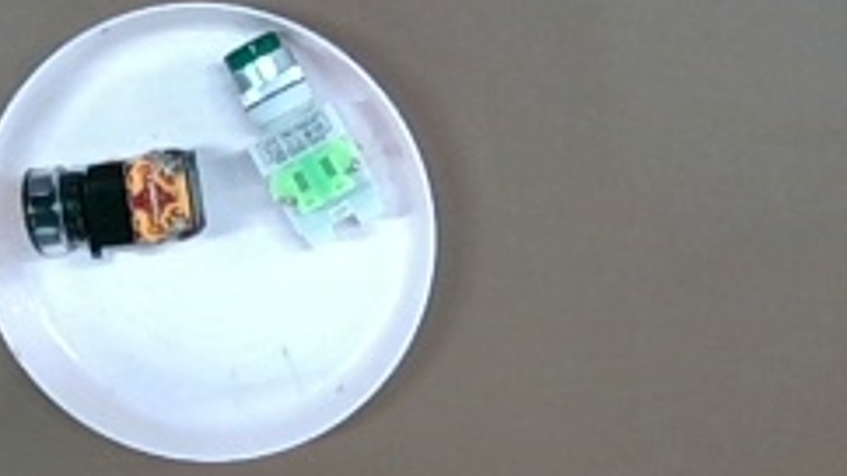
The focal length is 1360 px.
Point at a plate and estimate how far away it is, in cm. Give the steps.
Pixel: (239, 341)
Edges: (206, 5), (206, 460)
Span in pixels = 460 - 5 = 455 px
True span: about 18.5 cm
Distance from the camera = focal length * true span / span in pixels = 1360 * 18.5 / 455 = 55.3 cm
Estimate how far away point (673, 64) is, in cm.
54.2
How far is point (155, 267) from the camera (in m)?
0.560
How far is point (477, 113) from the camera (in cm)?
54.7
